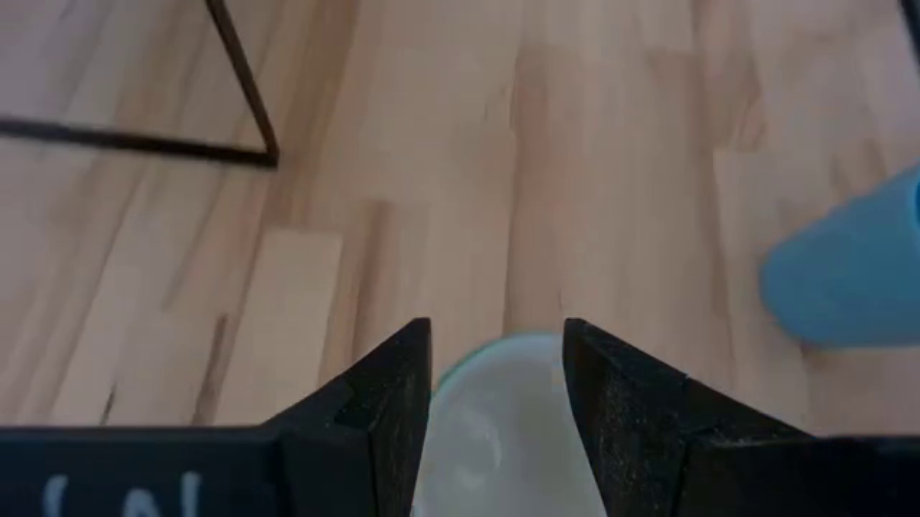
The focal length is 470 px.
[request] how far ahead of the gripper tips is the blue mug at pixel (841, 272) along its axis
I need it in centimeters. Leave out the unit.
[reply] 12.2
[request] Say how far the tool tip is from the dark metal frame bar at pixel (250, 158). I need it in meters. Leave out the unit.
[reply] 0.214
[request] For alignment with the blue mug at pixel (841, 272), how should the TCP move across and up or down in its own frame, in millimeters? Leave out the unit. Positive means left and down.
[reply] -181, 28
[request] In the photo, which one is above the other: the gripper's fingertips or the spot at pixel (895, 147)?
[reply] the spot at pixel (895, 147)
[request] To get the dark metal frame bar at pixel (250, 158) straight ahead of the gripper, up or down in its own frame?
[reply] up
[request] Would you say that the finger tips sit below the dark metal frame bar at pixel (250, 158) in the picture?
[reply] yes
